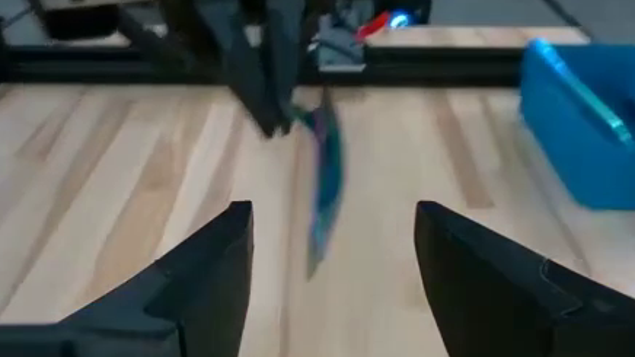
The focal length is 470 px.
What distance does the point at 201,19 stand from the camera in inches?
7.37

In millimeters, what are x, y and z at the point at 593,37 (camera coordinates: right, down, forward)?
(1598, -820, 2729)

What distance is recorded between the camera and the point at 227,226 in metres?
0.088

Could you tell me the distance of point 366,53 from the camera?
1.916ft

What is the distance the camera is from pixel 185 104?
521 millimetres

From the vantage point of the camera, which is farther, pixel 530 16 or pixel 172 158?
pixel 530 16

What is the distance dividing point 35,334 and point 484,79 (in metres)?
0.575

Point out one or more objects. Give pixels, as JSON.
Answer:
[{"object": "spoon", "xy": [322, 184]}]

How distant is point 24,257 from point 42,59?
0.331 metres

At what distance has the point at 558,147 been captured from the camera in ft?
1.386

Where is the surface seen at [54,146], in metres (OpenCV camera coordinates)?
(-0.261, -0.032, 0.456)

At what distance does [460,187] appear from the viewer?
415 millimetres

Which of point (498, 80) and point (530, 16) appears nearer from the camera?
point (498, 80)

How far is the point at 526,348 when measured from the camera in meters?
0.070

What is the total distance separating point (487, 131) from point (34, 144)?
455 mm

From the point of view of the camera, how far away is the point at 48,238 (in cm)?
36.1

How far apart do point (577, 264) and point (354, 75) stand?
0.306m

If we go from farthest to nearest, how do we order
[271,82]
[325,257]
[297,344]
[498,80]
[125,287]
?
[498,80], [325,257], [297,344], [271,82], [125,287]
